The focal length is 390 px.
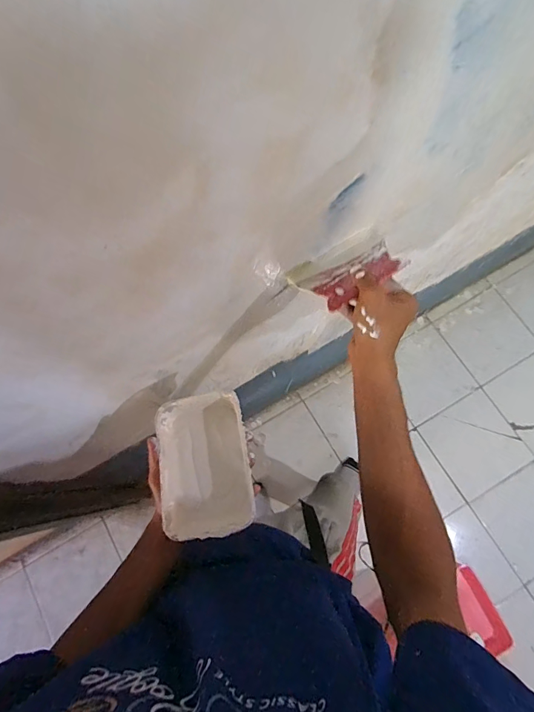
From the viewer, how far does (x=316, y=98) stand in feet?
0.914

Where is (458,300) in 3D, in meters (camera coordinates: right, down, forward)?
(0.792, -0.230, 1.615)

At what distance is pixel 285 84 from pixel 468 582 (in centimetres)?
165.8

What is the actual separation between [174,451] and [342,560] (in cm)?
36.3

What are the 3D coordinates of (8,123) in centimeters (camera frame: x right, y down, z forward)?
(-12.4, -11.1, 18.6)

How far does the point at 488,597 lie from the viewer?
1356 millimetres

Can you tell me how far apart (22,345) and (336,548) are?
58.4 cm

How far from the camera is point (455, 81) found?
1.158ft

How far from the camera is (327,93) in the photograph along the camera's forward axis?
28.1 centimetres

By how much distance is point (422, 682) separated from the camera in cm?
30.3

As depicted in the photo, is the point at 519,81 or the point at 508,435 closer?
the point at 519,81

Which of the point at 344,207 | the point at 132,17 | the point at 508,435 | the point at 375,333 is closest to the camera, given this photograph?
the point at 132,17

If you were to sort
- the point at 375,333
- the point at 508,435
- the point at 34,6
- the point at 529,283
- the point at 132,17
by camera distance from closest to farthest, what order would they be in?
1. the point at 34,6
2. the point at 132,17
3. the point at 375,333
4. the point at 508,435
5. the point at 529,283

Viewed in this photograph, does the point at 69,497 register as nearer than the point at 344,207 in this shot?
No

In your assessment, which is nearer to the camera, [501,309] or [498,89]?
[498,89]

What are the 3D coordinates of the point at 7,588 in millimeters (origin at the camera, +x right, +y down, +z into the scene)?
(-928, 831, 1393)

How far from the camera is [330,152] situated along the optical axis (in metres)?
0.342

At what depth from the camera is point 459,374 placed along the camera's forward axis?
1.536m

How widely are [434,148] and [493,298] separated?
54.91 inches

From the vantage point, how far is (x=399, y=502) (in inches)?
15.18

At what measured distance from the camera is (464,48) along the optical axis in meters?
0.320

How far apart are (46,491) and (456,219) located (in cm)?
92.4

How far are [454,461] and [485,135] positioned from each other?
129.4 cm
